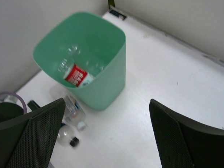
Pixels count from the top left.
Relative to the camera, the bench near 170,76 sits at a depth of 56.5cm.
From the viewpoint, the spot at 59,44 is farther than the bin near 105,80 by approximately 7.7cm.
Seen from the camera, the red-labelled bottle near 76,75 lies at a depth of 44.8cm.
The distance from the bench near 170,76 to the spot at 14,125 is 56.8cm.
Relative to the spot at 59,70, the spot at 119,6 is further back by 32.6cm.
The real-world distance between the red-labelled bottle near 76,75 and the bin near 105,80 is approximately 13.4cm.
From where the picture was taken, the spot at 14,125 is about 7.9cm away.
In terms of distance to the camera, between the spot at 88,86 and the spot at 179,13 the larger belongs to the spot at 179,13.
